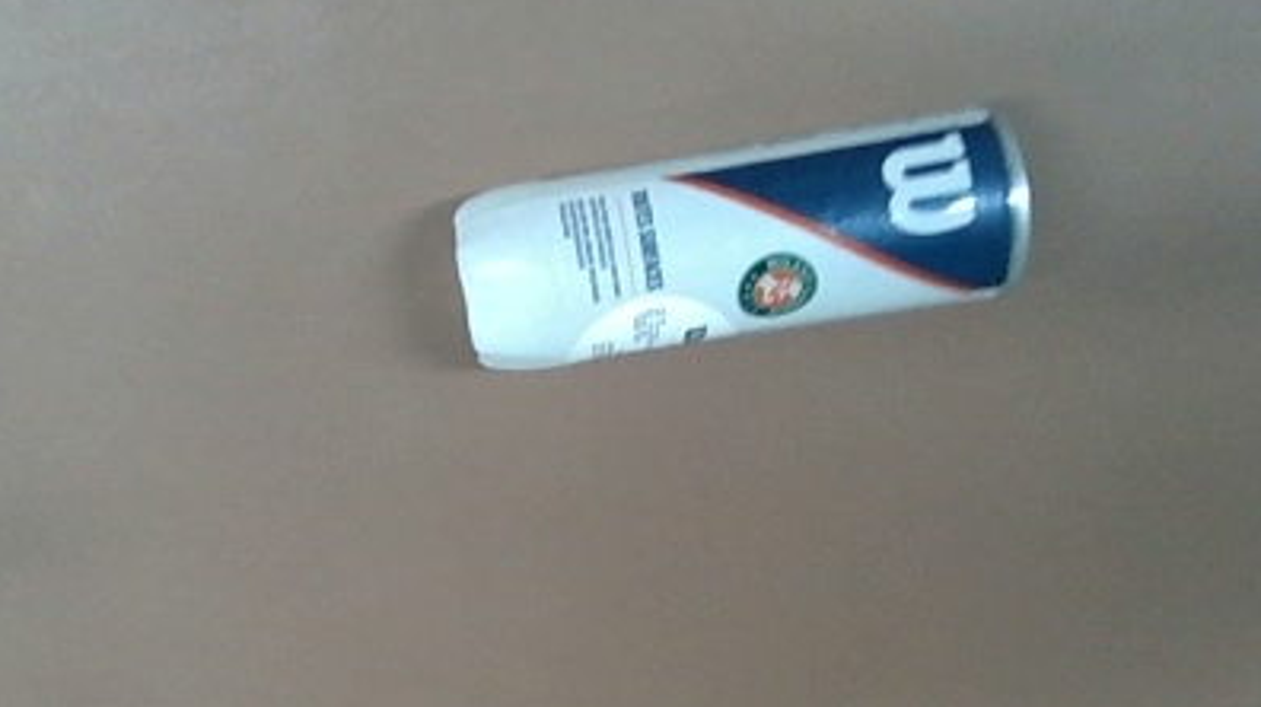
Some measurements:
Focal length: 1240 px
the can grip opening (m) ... 0.07
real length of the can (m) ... 0.21
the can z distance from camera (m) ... 0.46
